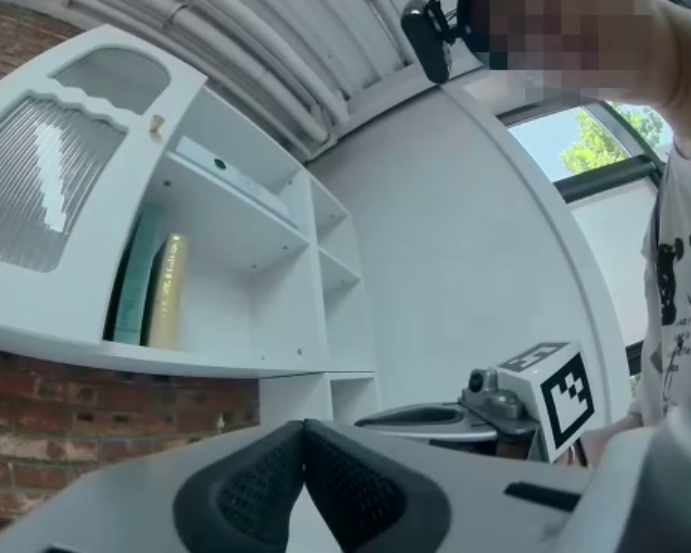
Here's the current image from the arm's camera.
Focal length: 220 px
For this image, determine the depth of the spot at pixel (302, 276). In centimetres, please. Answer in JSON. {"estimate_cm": 57}
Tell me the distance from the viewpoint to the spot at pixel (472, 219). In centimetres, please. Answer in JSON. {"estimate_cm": 89}
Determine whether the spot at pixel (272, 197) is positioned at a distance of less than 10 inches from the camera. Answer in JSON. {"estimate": false}
